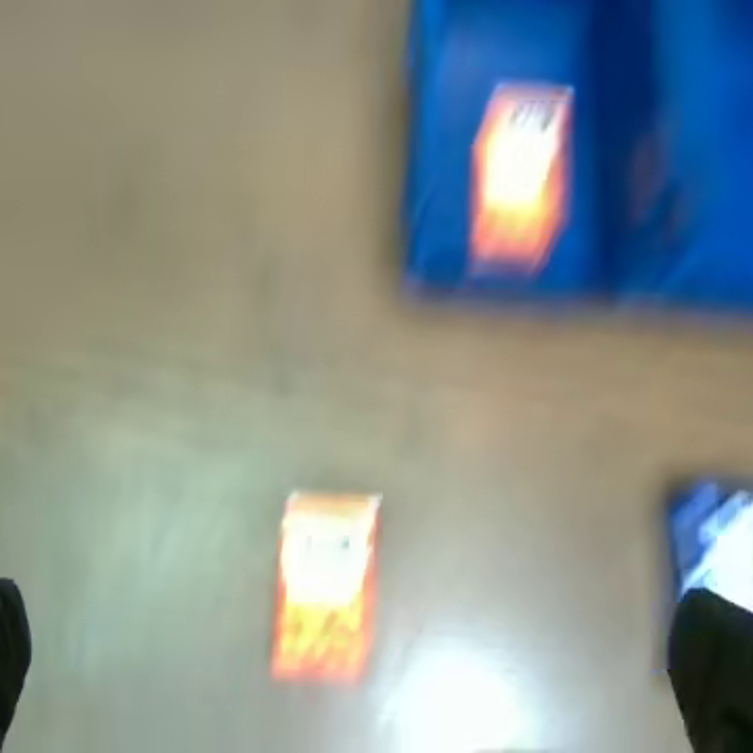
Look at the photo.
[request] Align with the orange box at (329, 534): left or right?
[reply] Left.
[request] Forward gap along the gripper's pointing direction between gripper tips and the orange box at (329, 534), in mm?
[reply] 144 millimeters.
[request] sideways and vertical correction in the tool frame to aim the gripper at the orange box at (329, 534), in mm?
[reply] Left: 12 millimeters; down: 102 millimeters.
